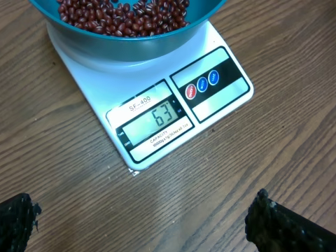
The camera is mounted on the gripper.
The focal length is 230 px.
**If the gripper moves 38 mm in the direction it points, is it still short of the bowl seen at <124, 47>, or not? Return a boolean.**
true

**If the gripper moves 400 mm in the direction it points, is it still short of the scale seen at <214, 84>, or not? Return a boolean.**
false

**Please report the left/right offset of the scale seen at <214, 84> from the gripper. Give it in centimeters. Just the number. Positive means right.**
+7.0

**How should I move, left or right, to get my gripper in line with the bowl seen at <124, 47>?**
left

